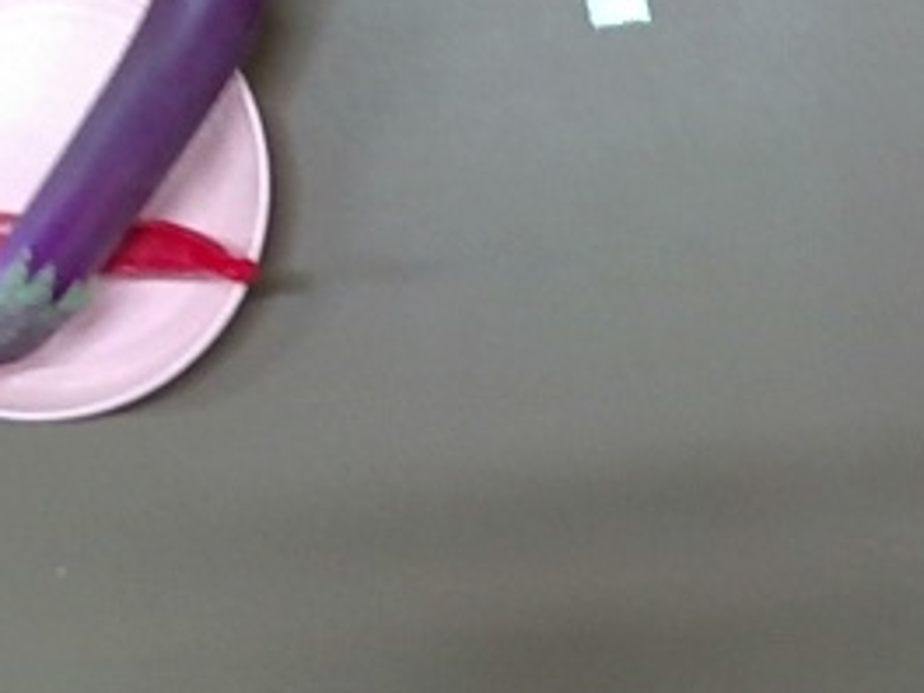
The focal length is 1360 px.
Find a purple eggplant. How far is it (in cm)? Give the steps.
Position in the image: (190, 40)
Edges: (90, 115), (171, 163)
Span in the image = √((171 − 90)² + (163 − 115)²) = 94 px
Real span ≈ 3.4 cm
Depth = focal length × real span / span in the image = 1360 × 3.4 / 94 = 49.2 cm
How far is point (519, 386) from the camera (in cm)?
58.3
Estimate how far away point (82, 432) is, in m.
0.585
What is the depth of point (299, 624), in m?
0.591
